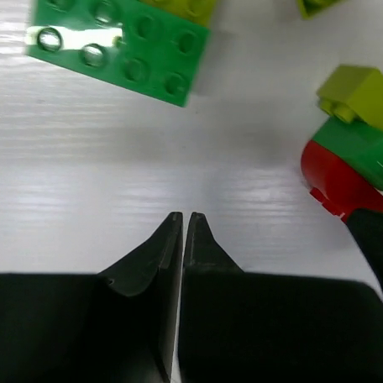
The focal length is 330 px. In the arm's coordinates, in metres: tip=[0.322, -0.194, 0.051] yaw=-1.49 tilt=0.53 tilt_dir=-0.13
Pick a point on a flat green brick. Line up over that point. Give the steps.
Flat green brick: pixel (121, 43)
Spot straight below the gripper: (173, 188)
Gap right in the image ≈ -0.020 m
Gap up in the image ≈ 0.074 m
Image right, in the arm's axes = (cos(yaw), sin(yaw)) = (cos(-1.49), sin(-1.49)) = (0.081, -0.997)
Image up, in the arm's axes = (-sin(yaw), cos(yaw)) = (0.997, 0.081)
Move = gap right × image right + gap up × image up = -0.020 × (0.081, -0.997) + 0.074 × (0.997, 0.081) = (0.072, 0.026) m
New position = tip + move = (0.322, -0.194) + (0.072, 0.026) = (0.394, -0.168) m
Length of the move = √(0.072² + 0.026²) = 0.077 m
Lined up to begin with (within 0.02 m)? 0.077 ≥ 0.02, so no
